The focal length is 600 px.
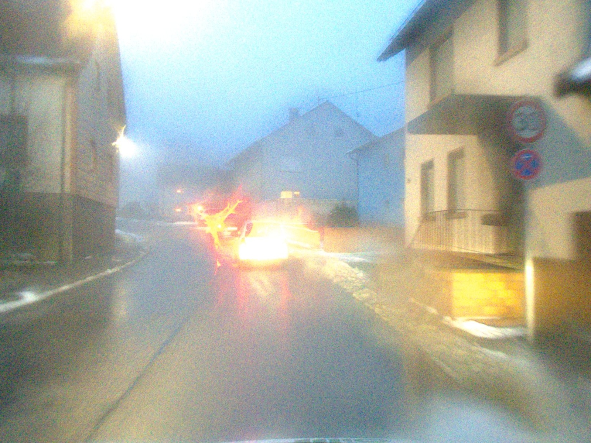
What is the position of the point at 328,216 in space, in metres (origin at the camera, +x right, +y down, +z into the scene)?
(2.27, -0.32, 41.12)

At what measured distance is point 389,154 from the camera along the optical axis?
36009mm

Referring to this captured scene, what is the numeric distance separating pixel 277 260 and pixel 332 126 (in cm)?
3354

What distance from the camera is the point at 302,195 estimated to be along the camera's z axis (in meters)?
49.3

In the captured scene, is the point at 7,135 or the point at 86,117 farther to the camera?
the point at 86,117

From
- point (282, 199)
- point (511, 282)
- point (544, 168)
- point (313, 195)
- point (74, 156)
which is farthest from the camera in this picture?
point (313, 195)

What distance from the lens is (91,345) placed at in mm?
7517

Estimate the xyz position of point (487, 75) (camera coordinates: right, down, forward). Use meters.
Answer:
(3.59, -2.61, 11.09)

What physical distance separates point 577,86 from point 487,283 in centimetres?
314

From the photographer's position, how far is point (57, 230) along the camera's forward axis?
59.2 ft

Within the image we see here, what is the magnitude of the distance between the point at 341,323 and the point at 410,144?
25.8ft

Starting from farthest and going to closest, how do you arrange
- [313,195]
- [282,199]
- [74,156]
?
[313,195]
[282,199]
[74,156]

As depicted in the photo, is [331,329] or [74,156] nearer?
[331,329]

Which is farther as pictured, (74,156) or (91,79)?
(91,79)

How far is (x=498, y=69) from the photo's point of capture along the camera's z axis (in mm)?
10626

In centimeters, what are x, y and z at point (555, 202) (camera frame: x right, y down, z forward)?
(384, -27, 871)

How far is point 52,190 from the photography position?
17992mm

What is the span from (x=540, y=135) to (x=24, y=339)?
812 cm

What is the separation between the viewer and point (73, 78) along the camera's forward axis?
18.1 metres

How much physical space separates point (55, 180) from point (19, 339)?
1115 cm

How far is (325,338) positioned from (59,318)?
454 cm

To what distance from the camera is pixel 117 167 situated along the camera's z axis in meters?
25.8

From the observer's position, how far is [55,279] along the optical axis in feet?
47.7
